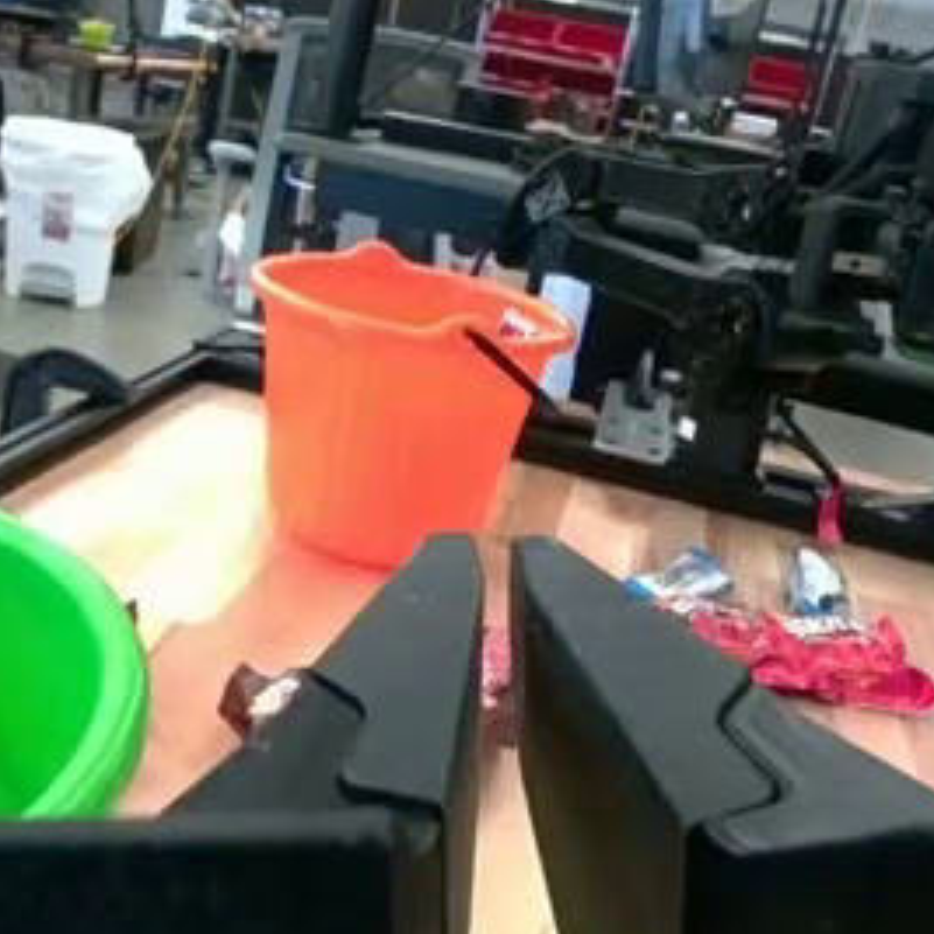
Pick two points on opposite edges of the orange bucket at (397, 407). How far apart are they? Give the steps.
Physical size ≈ 12.6 cm
Opposite edges: (268, 368), (509, 452)
Size in the image = √((509 - 268)² + (452 - 368)²) = 255 px
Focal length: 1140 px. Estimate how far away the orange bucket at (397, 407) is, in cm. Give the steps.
Distance = focal length × physical size / size in the image = 1140 × 12.6 / 255 = 56.3 cm
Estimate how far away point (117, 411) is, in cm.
69.7
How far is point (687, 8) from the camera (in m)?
1.270
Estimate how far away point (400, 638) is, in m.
0.081
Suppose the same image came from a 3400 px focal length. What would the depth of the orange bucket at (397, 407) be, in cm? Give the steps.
Distance = focal length × physical size / size in the image = 3400 × 12.6 / 255 = 168.0 cm
